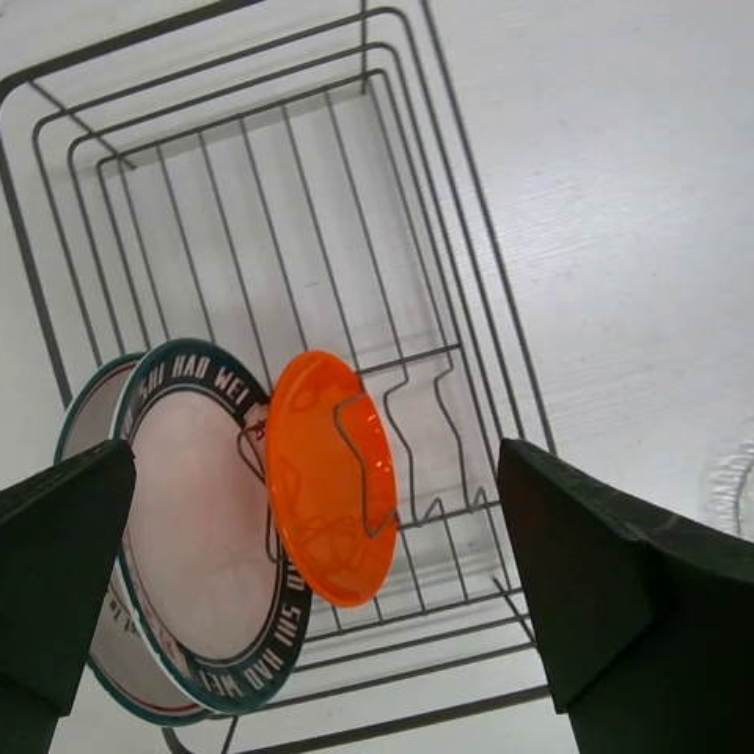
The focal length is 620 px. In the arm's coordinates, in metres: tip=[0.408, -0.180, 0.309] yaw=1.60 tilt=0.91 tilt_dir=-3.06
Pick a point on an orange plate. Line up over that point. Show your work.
Orange plate: at (322, 495)
Spot straight below the gripper: (352, 417)
Error right in the image ≈ -0.015 m
Error up in the image ≈ -0.042 m
Image right, in the arm's axes = (cos(yaw), sin(yaw)) = (cos(1.60), sin(1.60)) = (-0.029, 1.000)
Image up, in the arm's axes = (-sin(yaw), cos(yaw)) = (-1.000, -0.029)
Move = error right · image right + error up · image up = -0.015 · (-0.029, 1.000) + (-0.042) · (-1.000, -0.029) = (0.042, -0.014) m
Target = tip + move = (0.408, -0.180) + (0.042, -0.014) = (0.450, -0.194) m
Length of the move = √(0.042² + (-0.014)²) = 0.044 m
Already lined up (within 0.02 m)? 0.044 ≥ 0.02, so no
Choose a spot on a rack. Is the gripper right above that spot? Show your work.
Rack: at (479, 300)
Spot straight below the gripper: (352, 417)
Error right in the image ≈ 0.086 m
Error up in the image ≈ 0.079 m
Image right, in the arm's axes = (cos(yaw), sin(yaw)) = (cos(1.60), sin(1.60)) = (-0.029, 1.000)
Image up, in the arm's axes = (-sin(yaw), cos(yaw)) = (-1.000, -0.029)
Move = error right · image right + error up · image up = 0.086 · (-0.029, 1.000) + 0.079 · (-1.000, -0.029) = (-0.081, 0.084) m
Target = tip + move = (0.408, -0.180) + (-0.081, 0.084) = (0.327, -0.096) m
Length of the move = √((-0.081)² + 0.084²) = 0.117 m
Lined up (within 0.02 m)? 0.117 ≥ 0.02, so no
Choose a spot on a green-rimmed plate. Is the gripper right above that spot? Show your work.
Green-rimmed plate: at (197, 550)
Spot straight below the gripper: (352, 417)
Error right in the image ≈ -0.081 m
Error up in the image ≈ -0.069 m
Image right, in the arm's axes = (cos(yaw), sin(yaw)) = (cos(1.60), sin(1.60)) = (-0.029, 1.000)
Image up, in the arm's axes = (-sin(yaw), cos(yaw)) = (-1.000, -0.029)
Move = error right · image right + error up · image up = -0.081 · (-0.029, 1.000) + (-0.069) · (-1.000, -0.029) = (0.071, -0.079) m
Target = tip + move = (0.408, -0.180) + (0.071, -0.079) = (0.479, -0.259) m
Length of the move = √(0.071² + (-0.079)²) = 0.106 m
Lined up (within 0.02 m)? 0.106 ≥ 0.02, so no
